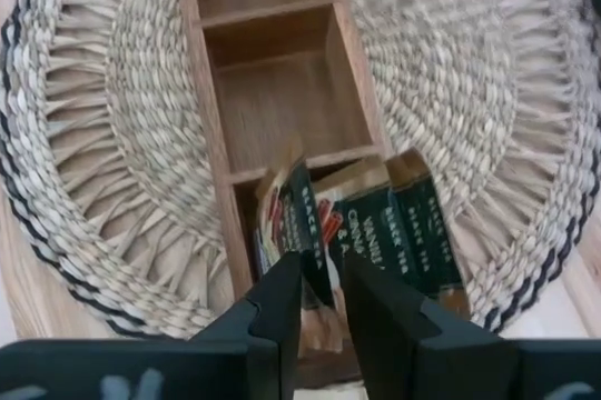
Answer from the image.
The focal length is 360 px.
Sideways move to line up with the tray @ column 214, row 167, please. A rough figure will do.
From here, 0.04 m to the left.
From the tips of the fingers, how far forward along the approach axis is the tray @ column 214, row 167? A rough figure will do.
About 0.05 m.
